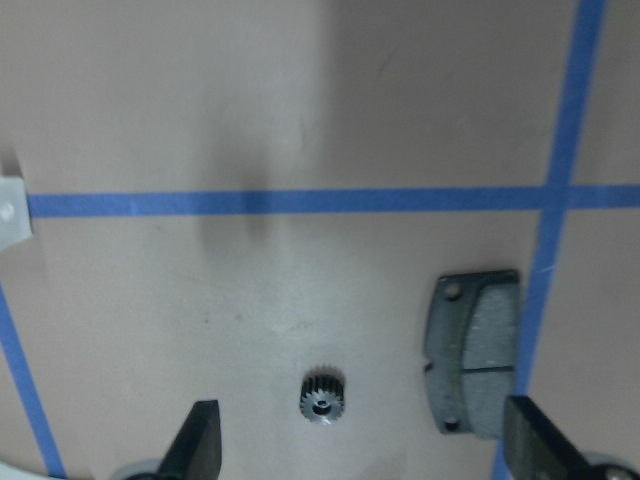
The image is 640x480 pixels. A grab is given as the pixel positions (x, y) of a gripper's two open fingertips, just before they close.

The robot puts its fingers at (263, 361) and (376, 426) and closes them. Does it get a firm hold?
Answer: Yes

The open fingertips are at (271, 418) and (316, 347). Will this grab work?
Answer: No

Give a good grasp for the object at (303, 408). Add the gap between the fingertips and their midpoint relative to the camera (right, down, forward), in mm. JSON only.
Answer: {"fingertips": [[277, 394], [366, 396]], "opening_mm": 43, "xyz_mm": [0, 75, 226]}

